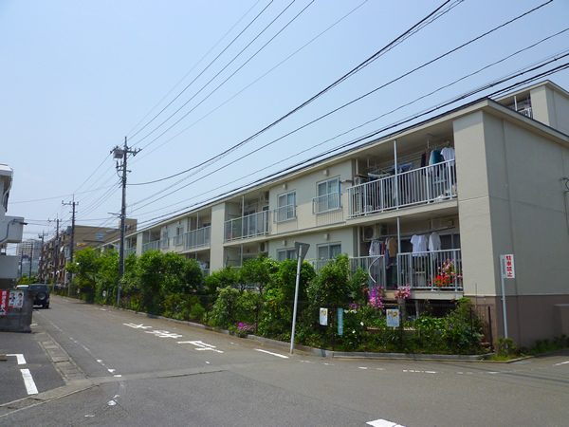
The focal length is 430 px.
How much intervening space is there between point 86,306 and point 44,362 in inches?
1034

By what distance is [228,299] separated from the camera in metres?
16.1

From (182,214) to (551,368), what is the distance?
25065 mm

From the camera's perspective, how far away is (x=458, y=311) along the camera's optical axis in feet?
36.4

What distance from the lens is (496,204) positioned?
38.4ft

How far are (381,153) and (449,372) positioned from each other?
930cm

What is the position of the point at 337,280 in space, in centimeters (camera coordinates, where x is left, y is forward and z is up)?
(-152, 1230, -193)

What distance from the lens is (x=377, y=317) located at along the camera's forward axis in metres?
12.6

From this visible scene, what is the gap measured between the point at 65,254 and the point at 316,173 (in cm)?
7210

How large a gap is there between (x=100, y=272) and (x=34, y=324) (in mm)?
17766

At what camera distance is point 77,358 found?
10.1 m

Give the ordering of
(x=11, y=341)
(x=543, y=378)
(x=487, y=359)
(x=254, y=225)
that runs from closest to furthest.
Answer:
1. (x=543, y=378)
2. (x=487, y=359)
3. (x=11, y=341)
4. (x=254, y=225)

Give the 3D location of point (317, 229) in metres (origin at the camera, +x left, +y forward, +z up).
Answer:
(-1.36, 17.73, -0.65)

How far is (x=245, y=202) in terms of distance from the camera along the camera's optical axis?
25.7 meters

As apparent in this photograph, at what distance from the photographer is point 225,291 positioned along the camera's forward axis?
1616 cm

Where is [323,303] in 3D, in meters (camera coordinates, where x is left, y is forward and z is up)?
(-1.12, 12.11, -2.55)

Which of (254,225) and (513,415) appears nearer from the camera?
(513,415)

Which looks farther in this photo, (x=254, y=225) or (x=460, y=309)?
(x=254, y=225)

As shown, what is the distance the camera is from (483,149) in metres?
11.8

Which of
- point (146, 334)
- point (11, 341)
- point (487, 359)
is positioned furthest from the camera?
point (146, 334)

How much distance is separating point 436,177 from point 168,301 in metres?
14.3

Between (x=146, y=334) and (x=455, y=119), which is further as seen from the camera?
(x=146, y=334)

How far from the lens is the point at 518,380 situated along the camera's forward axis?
8031 mm
